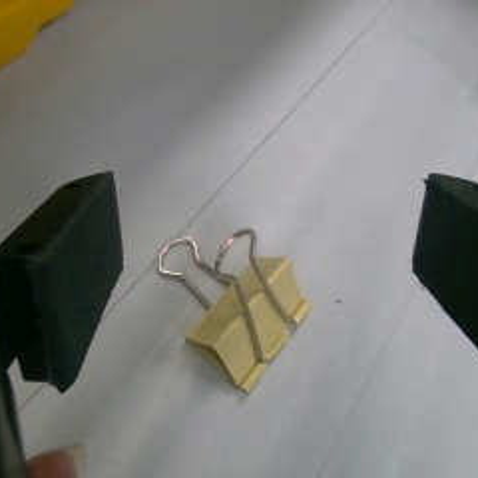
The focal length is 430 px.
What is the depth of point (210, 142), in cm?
18.7
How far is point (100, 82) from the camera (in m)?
0.183
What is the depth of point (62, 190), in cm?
9.6
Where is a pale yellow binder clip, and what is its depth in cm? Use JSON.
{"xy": [239, 335], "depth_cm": 14.3}
